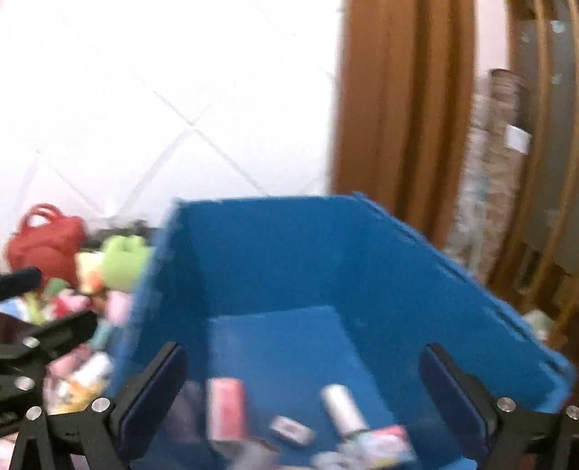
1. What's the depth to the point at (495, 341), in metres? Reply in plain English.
From the viewpoint of this photo, the point at (495, 341) is 0.228 metres away.
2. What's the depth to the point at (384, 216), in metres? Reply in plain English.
From the viewpoint of this photo, the point at (384, 216) is 0.471 metres away.
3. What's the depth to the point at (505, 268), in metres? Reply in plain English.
From the viewpoint of this photo, the point at (505, 268) is 0.960 metres away.
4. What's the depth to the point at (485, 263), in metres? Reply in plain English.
From the viewpoint of this photo, the point at (485, 263) is 0.939 metres away.
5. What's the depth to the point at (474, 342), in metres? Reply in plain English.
From the viewpoint of this photo, the point at (474, 342) is 0.259 metres away.
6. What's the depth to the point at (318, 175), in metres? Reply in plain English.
From the viewpoint of this photo, the point at (318, 175) is 0.892 metres away.
